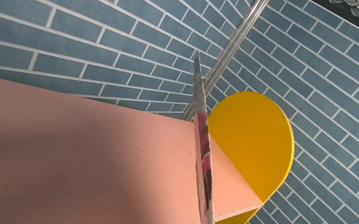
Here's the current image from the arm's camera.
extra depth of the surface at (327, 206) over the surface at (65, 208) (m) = 0.452
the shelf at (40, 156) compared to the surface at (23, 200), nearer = surface at (23, 200)
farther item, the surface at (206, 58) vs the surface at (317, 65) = surface at (206, 58)
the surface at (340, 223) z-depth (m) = 0.620
